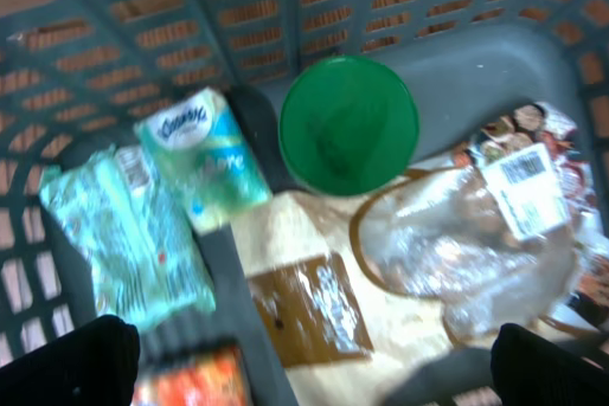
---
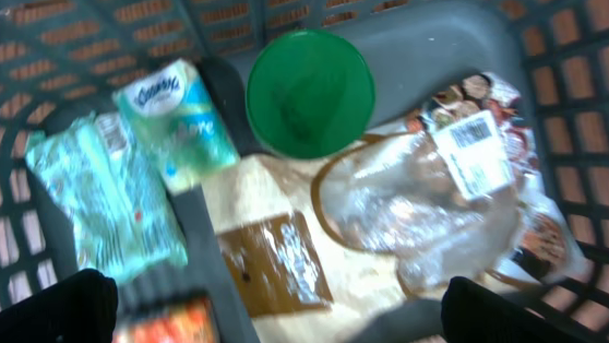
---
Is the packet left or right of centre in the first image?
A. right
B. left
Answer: B
